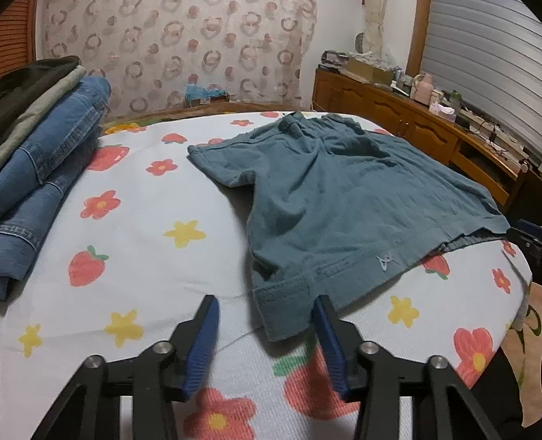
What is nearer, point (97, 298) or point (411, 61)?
point (97, 298)

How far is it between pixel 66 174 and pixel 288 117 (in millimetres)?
278

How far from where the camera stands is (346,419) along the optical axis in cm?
8.7

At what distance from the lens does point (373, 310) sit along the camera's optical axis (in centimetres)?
13.9

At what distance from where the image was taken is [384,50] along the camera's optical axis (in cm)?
155.8

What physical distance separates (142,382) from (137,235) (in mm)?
135

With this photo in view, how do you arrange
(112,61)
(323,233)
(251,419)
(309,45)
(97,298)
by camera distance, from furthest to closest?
(309,45) → (112,61) → (323,233) → (97,298) → (251,419)

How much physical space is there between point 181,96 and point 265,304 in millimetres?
2052

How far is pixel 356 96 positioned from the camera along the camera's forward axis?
160.6cm

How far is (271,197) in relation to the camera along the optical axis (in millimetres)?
178

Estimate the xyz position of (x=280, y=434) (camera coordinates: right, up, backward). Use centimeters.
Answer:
(0.5, -9.9, -8.1)

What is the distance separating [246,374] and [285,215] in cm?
10.5

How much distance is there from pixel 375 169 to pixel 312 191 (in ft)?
0.379

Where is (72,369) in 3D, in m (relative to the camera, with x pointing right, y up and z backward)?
(-0.112, -0.080, -0.082)

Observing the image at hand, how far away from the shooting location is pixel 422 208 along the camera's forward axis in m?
0.224

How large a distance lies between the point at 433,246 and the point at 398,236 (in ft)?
0.129

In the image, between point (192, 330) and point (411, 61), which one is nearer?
point (192, 330)

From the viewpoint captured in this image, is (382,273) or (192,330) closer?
(192,330)

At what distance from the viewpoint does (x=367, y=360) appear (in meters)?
0.067

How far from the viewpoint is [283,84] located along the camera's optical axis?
76.35 inches

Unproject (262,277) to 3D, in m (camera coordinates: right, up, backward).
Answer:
(-0.005, -0.034, -0.140)

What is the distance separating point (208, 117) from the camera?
374mm

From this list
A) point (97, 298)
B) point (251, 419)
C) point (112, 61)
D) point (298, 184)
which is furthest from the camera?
point (112, 61)
